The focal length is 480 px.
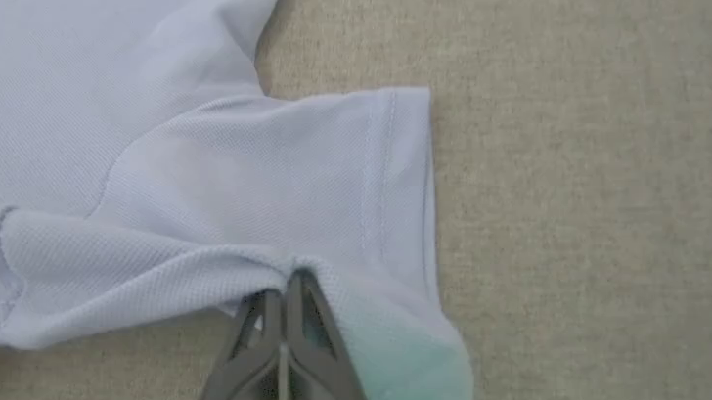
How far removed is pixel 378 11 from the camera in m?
0.208

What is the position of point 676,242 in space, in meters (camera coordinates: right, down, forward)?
(0.096, 0.013, 0.159)

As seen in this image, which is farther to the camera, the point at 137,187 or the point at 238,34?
the point at 238,34

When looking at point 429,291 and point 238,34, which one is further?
point 238,34

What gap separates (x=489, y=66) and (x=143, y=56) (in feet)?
0.465

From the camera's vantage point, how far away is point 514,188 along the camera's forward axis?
6.63 inches

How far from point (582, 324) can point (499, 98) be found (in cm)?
8.2

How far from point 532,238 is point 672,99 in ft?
0.239

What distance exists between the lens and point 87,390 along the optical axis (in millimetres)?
147

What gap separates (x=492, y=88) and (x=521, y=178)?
0.038 metres

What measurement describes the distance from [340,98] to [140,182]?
78mm

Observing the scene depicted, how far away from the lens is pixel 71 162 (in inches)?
7.04

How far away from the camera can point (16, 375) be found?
0.498ft

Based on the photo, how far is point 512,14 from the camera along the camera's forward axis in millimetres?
202

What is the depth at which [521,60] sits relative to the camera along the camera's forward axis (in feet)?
0.627

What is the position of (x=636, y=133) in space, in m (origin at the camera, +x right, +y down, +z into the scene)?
(0.093, -0.022, 0.175)

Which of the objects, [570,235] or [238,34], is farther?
[238,34]

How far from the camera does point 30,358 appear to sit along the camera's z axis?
0.154 m

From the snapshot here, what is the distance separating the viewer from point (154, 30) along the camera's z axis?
0.210 meters

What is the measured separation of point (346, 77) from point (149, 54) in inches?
3.43

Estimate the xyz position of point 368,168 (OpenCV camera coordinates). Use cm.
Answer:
(0.4, -1.1, 17.0)
